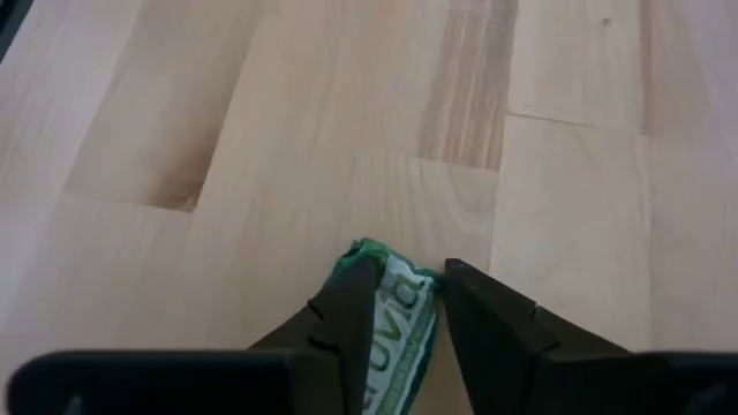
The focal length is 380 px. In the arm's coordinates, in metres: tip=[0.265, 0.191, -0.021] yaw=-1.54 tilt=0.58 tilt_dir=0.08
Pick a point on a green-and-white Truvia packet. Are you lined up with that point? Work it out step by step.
Green-and-white Truvia packet: at (393, 317)
Going straight down, the gripper lands at: (407, 274)
Gap right in the picture: about -0.004 m
Gap up in the picture: about -0.012 m
Picture right, in the arm's axes = (cos(yaw), sin(yaw)) = (cos(-1.54), sin(-1.54)) = (0.031, -1.000)
Picture up, in the arm's axes = (-sin(yaw), cos(yaw)) = (1.000, 0.031)
Move = gap right * picture right + gap up * picture up = -0.004 * (0.031, -1.000) + (-0.012) * (1.000, 0.031) = (-0.012, 0.004) m
Target = tip + move = (0.265, 0.191) + (-0.012, 0.004) = (0.253, 0.195) m
Length of the move = sqrt((-0.012)^2 + 0.004^2) = 0.013 m
Lined up (within 0.02 m)? 0.013 < 0.02, so yes
